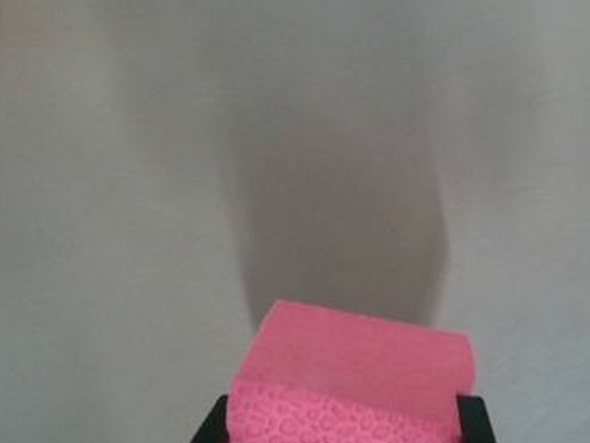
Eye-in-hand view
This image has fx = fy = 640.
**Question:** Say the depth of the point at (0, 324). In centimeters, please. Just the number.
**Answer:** 26.9

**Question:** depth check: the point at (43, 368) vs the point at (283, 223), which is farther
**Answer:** point at (43, 368)

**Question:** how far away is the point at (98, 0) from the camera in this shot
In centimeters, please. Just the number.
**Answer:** 23.4

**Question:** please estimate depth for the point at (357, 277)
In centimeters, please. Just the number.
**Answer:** 23.0

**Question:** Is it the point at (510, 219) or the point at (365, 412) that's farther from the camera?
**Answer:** point at (510, 219)

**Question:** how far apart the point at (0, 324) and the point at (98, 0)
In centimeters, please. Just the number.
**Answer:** 13.2

